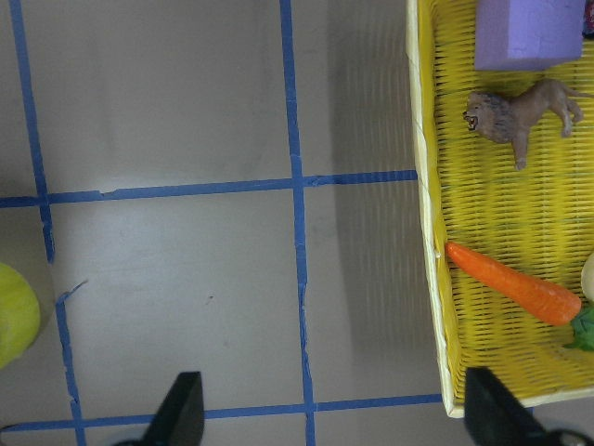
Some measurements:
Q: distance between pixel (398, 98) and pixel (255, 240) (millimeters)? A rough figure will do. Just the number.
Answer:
190
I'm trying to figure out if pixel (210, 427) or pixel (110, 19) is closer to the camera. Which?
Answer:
pixel (110, 19)
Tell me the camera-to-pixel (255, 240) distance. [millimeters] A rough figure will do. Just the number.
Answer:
419
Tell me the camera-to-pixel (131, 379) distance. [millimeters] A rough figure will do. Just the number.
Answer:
443
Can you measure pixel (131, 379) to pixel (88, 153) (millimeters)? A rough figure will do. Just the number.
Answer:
230
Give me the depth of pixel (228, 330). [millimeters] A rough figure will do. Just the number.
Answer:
435
